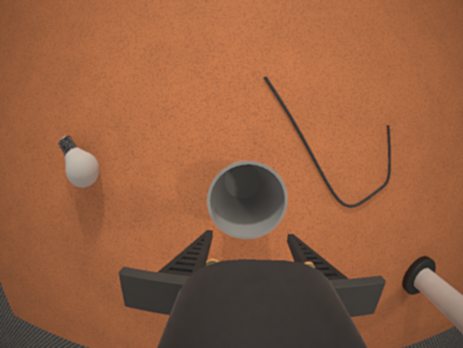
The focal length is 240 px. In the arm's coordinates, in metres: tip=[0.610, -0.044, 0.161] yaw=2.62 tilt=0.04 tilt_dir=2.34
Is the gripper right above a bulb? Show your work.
Bulb: at (79, 163)
Going straight down, the gripper lands at: (239, 179)
Gap right in the picture ≈ -0.228 m
Gap up in the picture ≈ 0.019 m
Picture right, in the arm's axes = (cos(yaw), sin(yaw)) = (cos(2.62), sin(2.62)) = (-0.867, 0.498)
Picture up, in the arm's axes = (-sin(yaw), cos(yaw)) = (-0.498, -0.867)
Move = gap right × picture right + gap up × picture up = -0.228 × (-0.867, 0.498) + 0.019 × (-0.498, -0.867) = (0.188, -0.130) m
New position = tip + move = (0.610, -0.044) + (0.188, -0.130) = (0.798, -0.174) m
Distance to move = √(0.188² + (-0.130)²) = 0.229 m
Lined up (within 0.02 m)? 0.229 ≥ 0.02, so no
